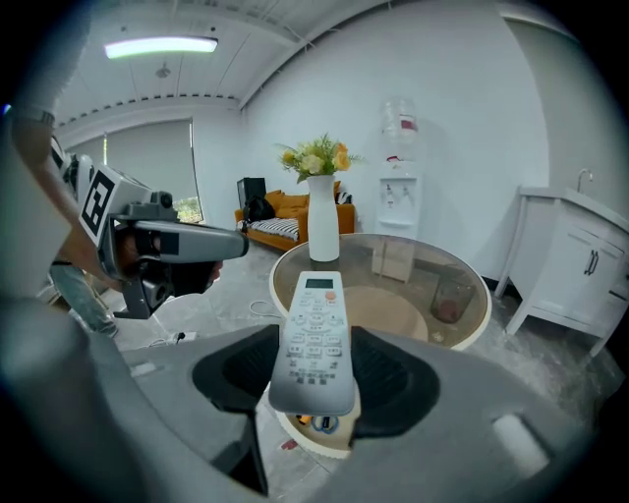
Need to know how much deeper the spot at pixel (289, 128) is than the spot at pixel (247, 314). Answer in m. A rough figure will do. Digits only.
0.9
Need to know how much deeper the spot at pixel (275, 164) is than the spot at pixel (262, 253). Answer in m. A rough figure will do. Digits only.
0.3
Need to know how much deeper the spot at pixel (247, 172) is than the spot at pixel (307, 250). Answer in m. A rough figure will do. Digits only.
2.4
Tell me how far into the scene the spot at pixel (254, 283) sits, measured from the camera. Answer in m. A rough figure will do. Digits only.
1.2
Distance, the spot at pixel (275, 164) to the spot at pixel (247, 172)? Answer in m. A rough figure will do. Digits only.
1.2
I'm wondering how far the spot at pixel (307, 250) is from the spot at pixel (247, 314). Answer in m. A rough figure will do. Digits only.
0.6
